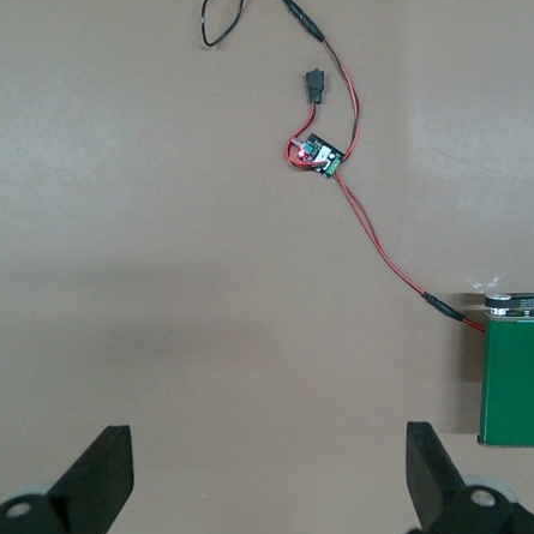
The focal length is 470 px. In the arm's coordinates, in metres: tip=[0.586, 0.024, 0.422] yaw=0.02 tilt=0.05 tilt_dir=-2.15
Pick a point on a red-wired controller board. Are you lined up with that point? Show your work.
Red-wired controller board: pixel (319, 155)
Spot straight below the gripper: (303, 263)
Gap right in the picture: about 0.024 m
Gap up in the picture: about 0.134 m
Picture right, in the arm's axes = (cos(yaw), sin(yaw)) = (cos(0.02), sin(0.02)) = (1.000, 0.020)
Picture up, in the arm's axes = (-sin(yaw), cos(yaw)) = (-0.020, 1.000)
Move = gap right * picture right + gap up * picture up = 0.024 * (1.000, 0.020) + 0.134 * (-0.020, 1.000) = (0.021, 0.134) m
Goal = tip + move = (0.586, 0.024) + (0.021, 0.134) = (0.607, 0.158) m
Distance to move = sqrt(0.021^2 + 0.134^2) = 0.136 m
Lined up (within 0.02 m)? 0.136 >= 0.02, so no
